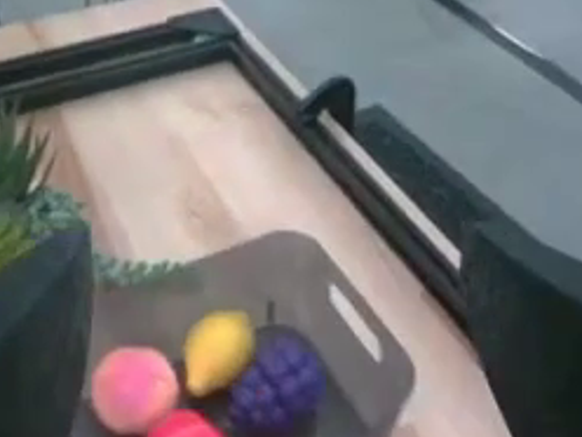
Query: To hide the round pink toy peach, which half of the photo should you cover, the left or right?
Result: left
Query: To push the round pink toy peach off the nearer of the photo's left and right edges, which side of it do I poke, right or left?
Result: right
